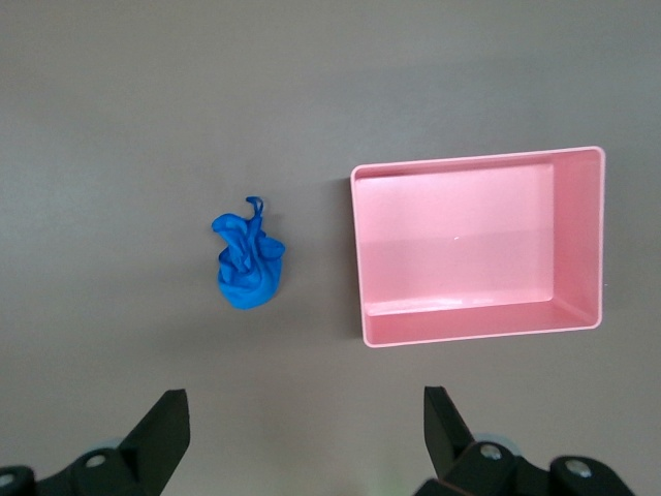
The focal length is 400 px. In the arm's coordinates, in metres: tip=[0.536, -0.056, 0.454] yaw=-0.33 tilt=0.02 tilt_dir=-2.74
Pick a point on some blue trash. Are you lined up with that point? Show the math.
Blue trash: at (249, 264)
Spot straight below the gripper: (328, 249)
Error right in the picture ~ -0.112 m
Error up in the picture ~ -0.013 m
Picture right, in the arm's axes = (cos(yaw), sin(yaw)) = (cos(-0.33), sin(-0.33)) = (0.946, -0.324)
Picture up, in the arm's axes = (-sin(yaw), cos(yaw)) = (0.324, 0.946)
Move = error right * picture right + error up * picture up = -0.112 * (0.946, -0.324) + (-0.013) * (0.324, 0.946) = (-0.110, 0.024) m
New position = tip + move = (0.536, -0.056) + (-0.110, 0.024) = (0.426, -0.032) m
Length of the move = sqrt((-0.110)**2 + 0.024**2) = 0.113 m
Lined up (within 0.02 m)? 0.113 >= 0.02, so no
